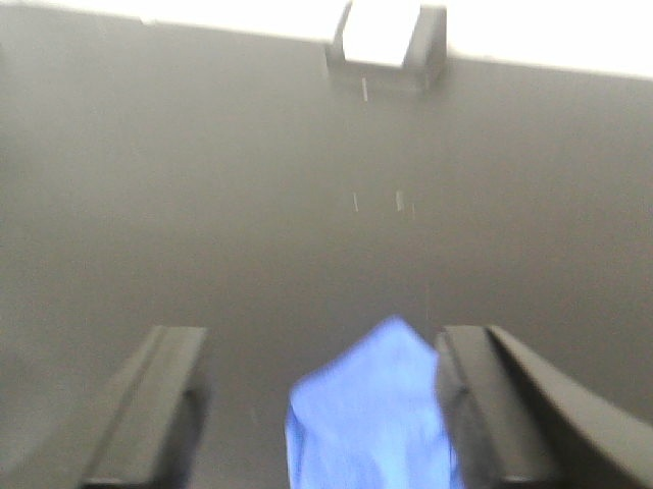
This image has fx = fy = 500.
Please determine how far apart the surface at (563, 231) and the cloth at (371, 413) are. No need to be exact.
About 262 millimeters.

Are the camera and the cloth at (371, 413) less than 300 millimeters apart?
No.

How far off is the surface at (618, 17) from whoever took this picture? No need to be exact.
Approximately 602 millimeters.

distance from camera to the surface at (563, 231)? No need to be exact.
It's about 490 millimeters away.

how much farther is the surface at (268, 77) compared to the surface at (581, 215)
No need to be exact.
292 millimeters farther.

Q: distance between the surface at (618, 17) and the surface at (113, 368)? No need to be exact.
About 665 millimeters, straight-line.

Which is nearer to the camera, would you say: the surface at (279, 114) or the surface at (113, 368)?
Looks like the surface at (113, 368).

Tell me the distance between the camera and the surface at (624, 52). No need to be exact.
Its depth is about 625 millimeters.

